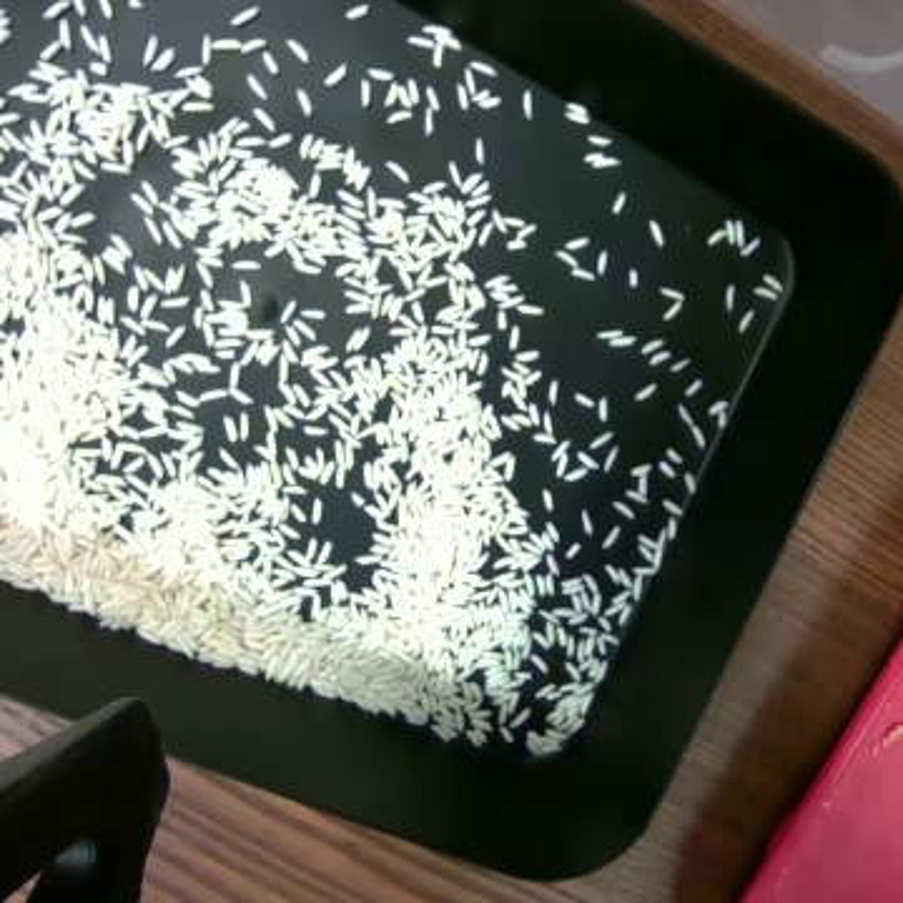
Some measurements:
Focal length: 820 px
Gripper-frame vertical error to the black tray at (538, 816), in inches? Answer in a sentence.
For the arm to point straight at the black tray at (538, 816), its up/down shift in the tool frame is 4 in down.

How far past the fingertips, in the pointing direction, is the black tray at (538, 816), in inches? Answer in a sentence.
The along-axis distance from the fingertips to the black tray at (538, 816) works out to 3 in.

